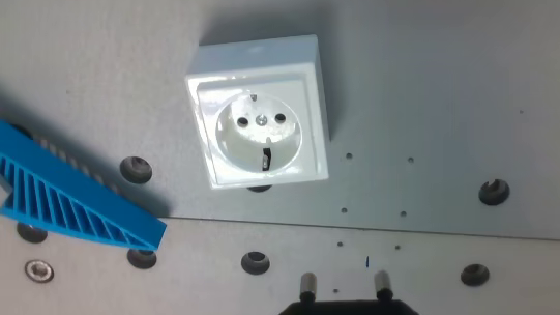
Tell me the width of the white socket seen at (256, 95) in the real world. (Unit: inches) 2.4 inches
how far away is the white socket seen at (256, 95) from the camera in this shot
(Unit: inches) 11.7 inches
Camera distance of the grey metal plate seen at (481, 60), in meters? 0.337 meters
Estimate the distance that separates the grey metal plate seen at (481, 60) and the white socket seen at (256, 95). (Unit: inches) 4.9 inches
